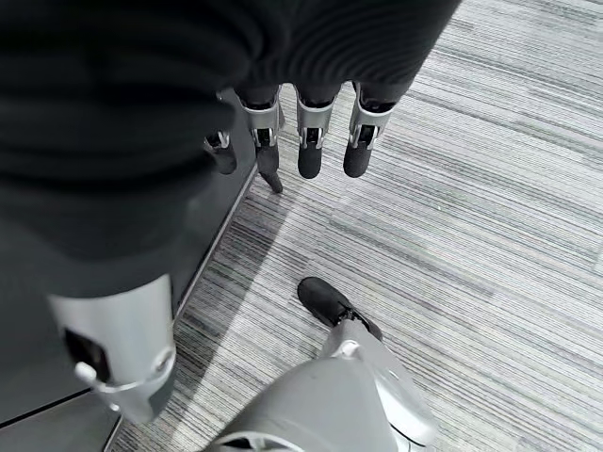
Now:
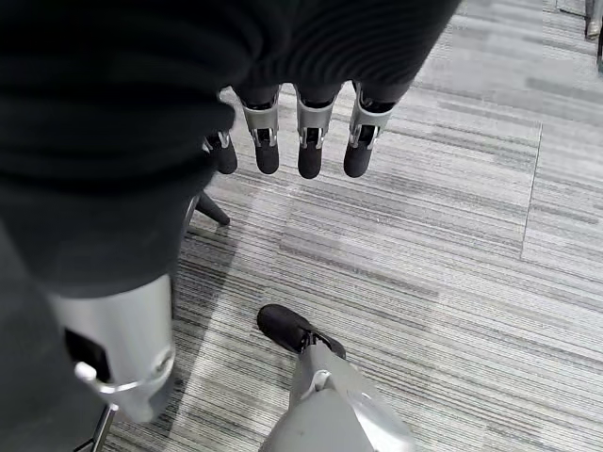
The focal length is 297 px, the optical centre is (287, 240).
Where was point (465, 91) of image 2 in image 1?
[561, 80]
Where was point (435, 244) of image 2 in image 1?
[499, 242]
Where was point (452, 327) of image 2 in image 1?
[502, 331]
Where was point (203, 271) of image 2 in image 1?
[252, 235]
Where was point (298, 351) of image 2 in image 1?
[333, 325]
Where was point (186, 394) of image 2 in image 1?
[221, 346]
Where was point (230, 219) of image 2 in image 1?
[283, 188]
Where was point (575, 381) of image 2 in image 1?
out of view
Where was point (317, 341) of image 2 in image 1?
[356, 319]
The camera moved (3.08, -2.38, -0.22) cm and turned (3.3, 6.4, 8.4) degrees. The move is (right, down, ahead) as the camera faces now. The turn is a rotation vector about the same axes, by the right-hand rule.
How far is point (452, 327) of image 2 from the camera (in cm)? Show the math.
Match in image 1: (502, 331)
Lens distortion: small
Corrected for the turn = (502, 331) rotated by (-3.3, -6.4, -8.4) degrees = (469, 314)
Parallax in x = 469 - 452 = 17 px
Pixels from centre = 469 - 287 = 182 px
Depth = (focal length × move right - pixels from centre × move ahead) / parallax = (297 × 3.08 - 182 × (-0.22)) / 17 = (914.76 - (-40.04)) / 17 = 954.8 / 17 = 56.2 cm
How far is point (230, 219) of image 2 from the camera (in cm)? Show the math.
Match in image 1: (283, 188)
Lens distortion: small
Corrected for the turn = (283, 188) rotated by (-3.3, -6.4, -8.4) degrees = (244, 209)
Parallax in x = 244 - 230 = 14 px
Pixels from centre = 244 - 287 = -43 px
Depth = (focal length × move right - pixels from centre × move ahead) / parallax = (297 × 3.08 - (-43) × (-0.22)) / 14 = (914.76 - 9.46) / 14 = 905.3 / 14 = 64.7 cm
